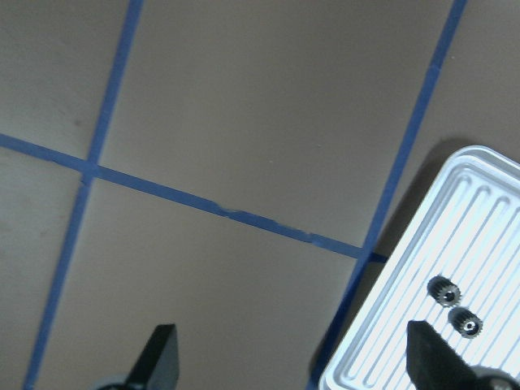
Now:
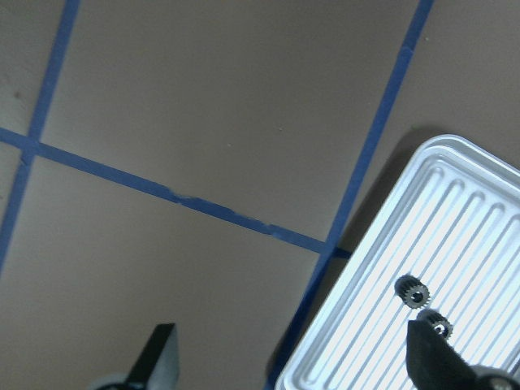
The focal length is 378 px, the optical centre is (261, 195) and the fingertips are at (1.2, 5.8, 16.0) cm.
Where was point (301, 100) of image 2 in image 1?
[337, 118]
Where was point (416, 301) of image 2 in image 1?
[448, 300]
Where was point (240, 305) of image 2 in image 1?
[283, 309]
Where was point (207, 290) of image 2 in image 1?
[252, 296]
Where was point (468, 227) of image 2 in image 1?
[495, 229]
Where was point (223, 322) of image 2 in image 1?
[268, 325]
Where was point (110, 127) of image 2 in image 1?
[162, 150]
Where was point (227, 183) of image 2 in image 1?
[270, 196]
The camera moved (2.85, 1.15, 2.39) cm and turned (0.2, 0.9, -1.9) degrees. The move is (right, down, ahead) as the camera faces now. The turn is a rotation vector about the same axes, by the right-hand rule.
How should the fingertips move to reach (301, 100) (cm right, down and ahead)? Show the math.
Match in image 1: (337, 118)
Lens distortion: small
Corrected for the turn = (337, 118) rotated by (-0.2, -0.9, 1.9) degrees = (333, 122)
Parallax in x = 333 - 301 = 32 px
Pixels from centre = 333 - 261 = 72 px
Depth = (focal length * move right - pixels from centre * move ahead) / parallax = (378 * 2.85 - 72 * 2.39) / 32 = (1077.3 - 172.08) / 32 = 905.22 / 32 = 28.3 cm
Right of the camera = (x - centre x) * depth / focal length = (301 - 261) * 28.3 / 378 = 3.0 cm
Down from the camera = (y - centre y) * depth / focal length = (100 - 195) * 28.3 / 378 = -7.1 cm
From the fingertips = (right, down, depth) - fingertips = (3.0, -7.1, 28.3) - (1.2, 5.8, 16.0) = (1.8, -12.9, 12.3) cm
Would closing now pinch that exact spot? no
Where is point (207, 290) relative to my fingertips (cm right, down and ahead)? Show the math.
Match in image 1: (252, 296)
Lens distortion: small
Corrected for the turn = (252, 296) rotated by (-0.2, -0.9, 1.9) degrees = (243, 297)
Parallax in x = 243 - 207 = 36 px
Pixels from centre = 243 - 261 = -18 px
Depth = (focal length * move right - pixels from centre * move ahead) / parallax = (378 * 2.85 - (-18) * 2.39) / 36 = (1077.3 - (-43.02)) / 36 = 1120.32 / 36 = 31.1 cm
Right of the camera = (x - centre x) * depth / focal length = (207 - 261) * 31.1 / 378 = -4.4 cm
Down from the camera = (y - centre y) * depth / focal length = (290 - 195) * 31.1 / 378 = 7.8 cm
From the fingertips = (right, down, depth) - fingertips = (-4.4, 7.8, 31.1) - (1.2, 5.8, 16.0) = (-5.6, 2.0, 15.1) cm
Would closing now pinch that exact spot? no
